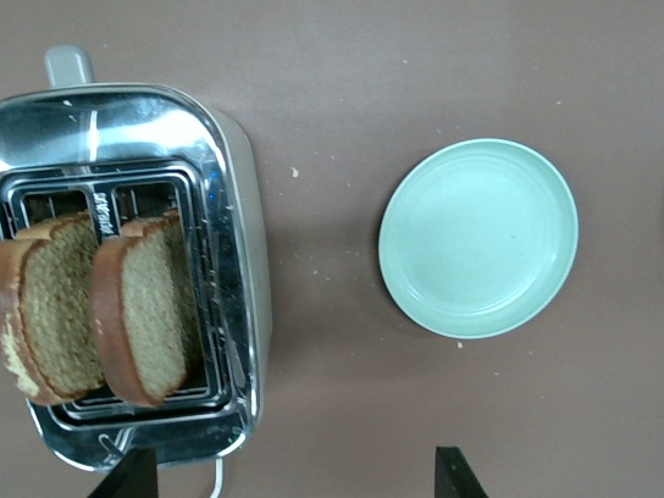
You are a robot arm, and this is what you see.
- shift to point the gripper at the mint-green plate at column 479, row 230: right: 164 millimeters / up: 83 millimeters
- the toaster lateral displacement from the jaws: left: 108 millimeters
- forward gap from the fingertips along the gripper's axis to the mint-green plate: 324 millimeters
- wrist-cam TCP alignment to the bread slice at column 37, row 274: left: 148 millimeters / up: 57 millimeters
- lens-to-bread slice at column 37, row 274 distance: 255 millimeters
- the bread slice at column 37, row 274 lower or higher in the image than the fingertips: higher
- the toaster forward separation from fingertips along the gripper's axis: 113 millimeters
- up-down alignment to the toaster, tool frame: up: 124 millimeters
